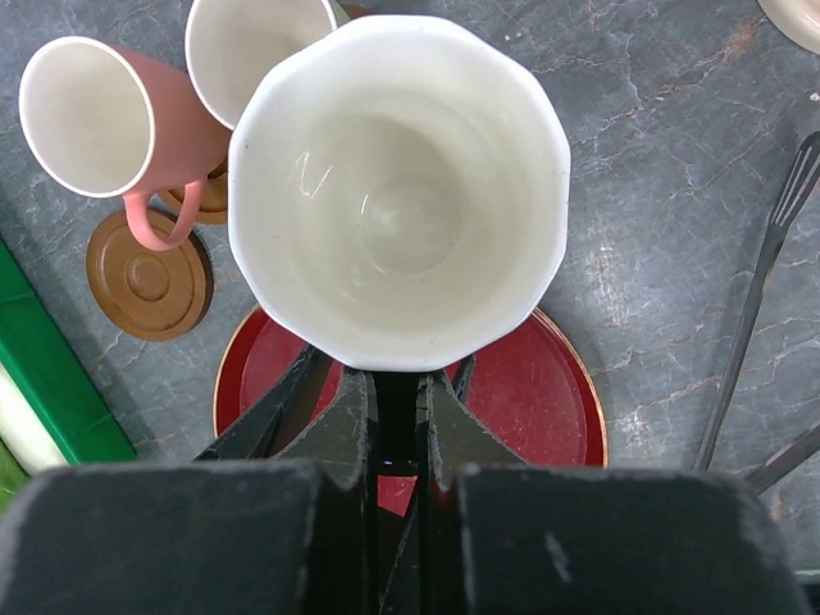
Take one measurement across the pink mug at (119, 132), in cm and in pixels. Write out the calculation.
Physical span ≈ 9.0 cm
Edge pixels: (76, 191), (170, 66)
Apparent span = √((170 − 76)² + (191 − 66)²) = 156 px
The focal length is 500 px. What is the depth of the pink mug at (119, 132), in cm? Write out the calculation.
Distance from the camera = focal length × physical span ÷ apparent span = 500 × 9.0 ÷ 156 = 28.8 cm
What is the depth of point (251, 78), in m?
0.278
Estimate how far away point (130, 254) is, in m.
0.402
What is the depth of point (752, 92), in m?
0.299
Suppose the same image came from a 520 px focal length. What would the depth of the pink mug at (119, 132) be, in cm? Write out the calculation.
Distance from the camera = focal length × physical span ÷ apparent span = 520 × 9.0 ÷ 156 = 30.0 cm
